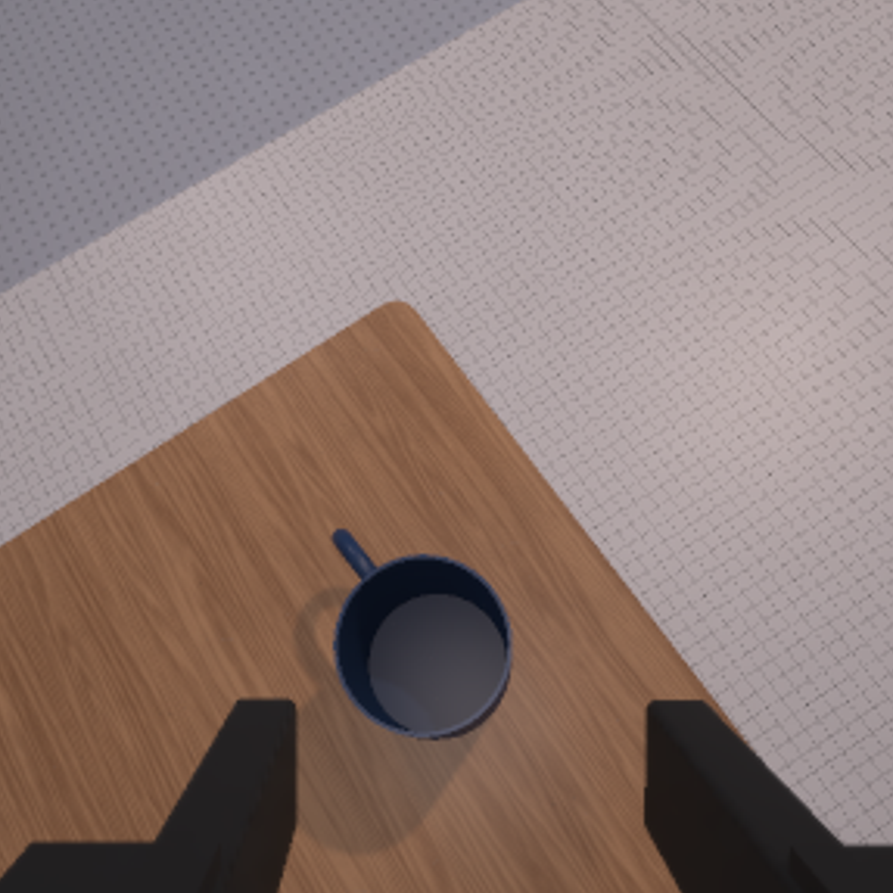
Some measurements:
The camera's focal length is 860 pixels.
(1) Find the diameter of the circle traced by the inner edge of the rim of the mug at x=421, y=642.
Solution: ~8 cm
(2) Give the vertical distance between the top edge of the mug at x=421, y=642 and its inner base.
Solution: ~8 cm
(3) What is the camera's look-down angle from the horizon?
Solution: ~69 deg
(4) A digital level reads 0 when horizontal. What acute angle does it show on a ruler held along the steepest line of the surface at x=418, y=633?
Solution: ~0 deg
